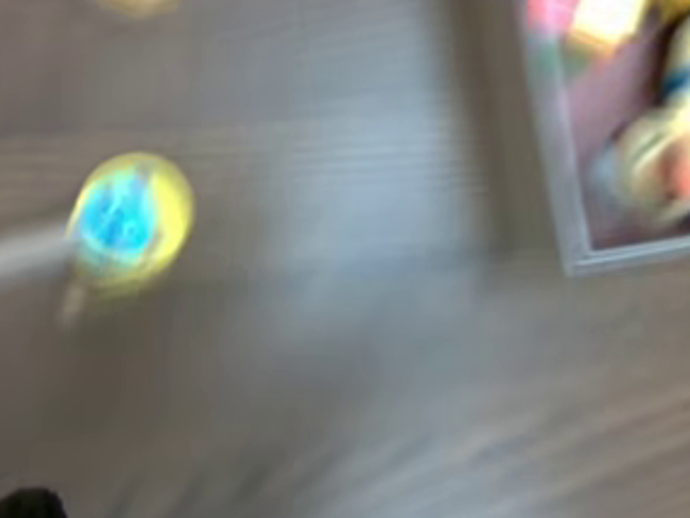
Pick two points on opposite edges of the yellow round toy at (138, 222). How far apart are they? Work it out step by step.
Actual size ≈ 5.0 cm
Edges: (71, 222), (193, 222)
Size in the image = 193 - 71 = 122 px
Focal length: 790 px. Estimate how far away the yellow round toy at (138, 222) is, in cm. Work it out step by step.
Depth = focal length * actual size / size in the image = 790 * 5.0 / 122 = 32.4 cm
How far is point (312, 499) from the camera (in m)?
0.378
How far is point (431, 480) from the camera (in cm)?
39.0
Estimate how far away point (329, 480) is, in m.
0.380
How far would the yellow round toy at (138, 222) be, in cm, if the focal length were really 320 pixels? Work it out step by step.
Depth = focal length * actual size / size in the image = 320 * 5.0 / 122 = 13.1 cm
